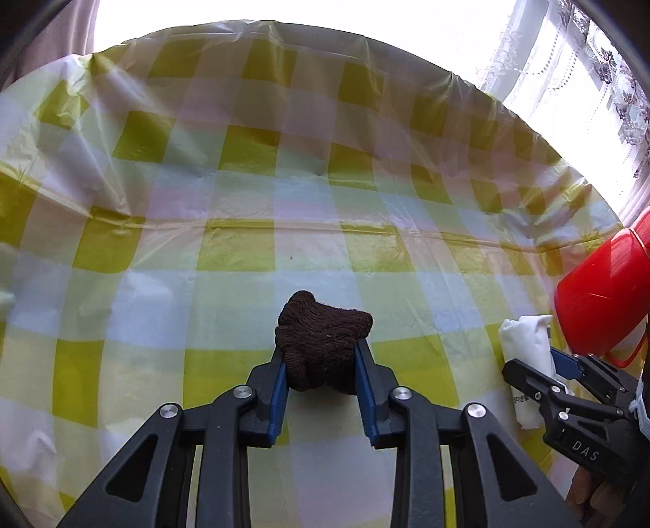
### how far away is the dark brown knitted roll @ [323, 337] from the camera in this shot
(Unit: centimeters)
10.7

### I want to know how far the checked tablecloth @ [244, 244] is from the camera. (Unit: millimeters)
178

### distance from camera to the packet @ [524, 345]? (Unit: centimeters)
12.6

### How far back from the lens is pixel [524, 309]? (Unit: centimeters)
20.5

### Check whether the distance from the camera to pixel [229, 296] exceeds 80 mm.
yes

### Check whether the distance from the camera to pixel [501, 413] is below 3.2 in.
no

